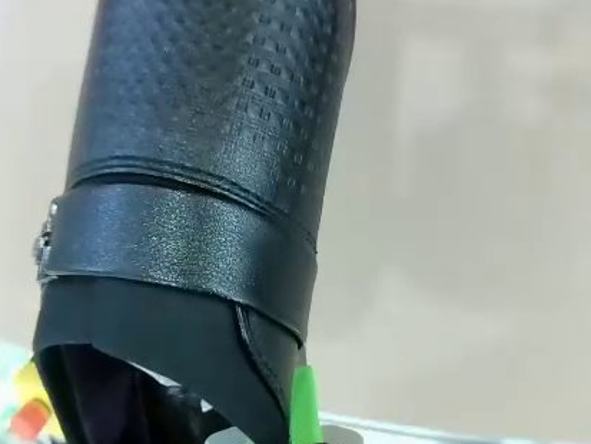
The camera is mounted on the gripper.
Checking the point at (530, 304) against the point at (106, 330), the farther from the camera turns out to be the point at (530, 304).
